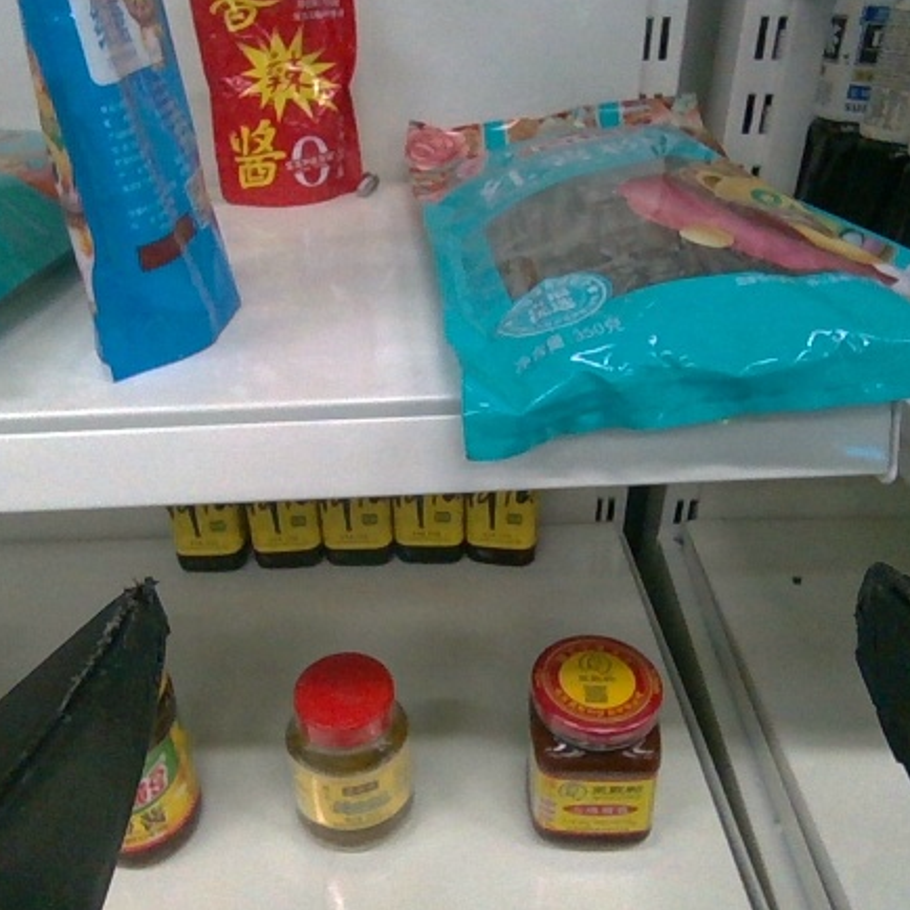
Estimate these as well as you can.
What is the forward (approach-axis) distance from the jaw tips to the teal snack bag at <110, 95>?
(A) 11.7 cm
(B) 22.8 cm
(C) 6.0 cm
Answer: (B) 22.8 cm
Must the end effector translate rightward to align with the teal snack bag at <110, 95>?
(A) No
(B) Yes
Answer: (A) No
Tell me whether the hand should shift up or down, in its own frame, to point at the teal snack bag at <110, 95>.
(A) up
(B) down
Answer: (A) up
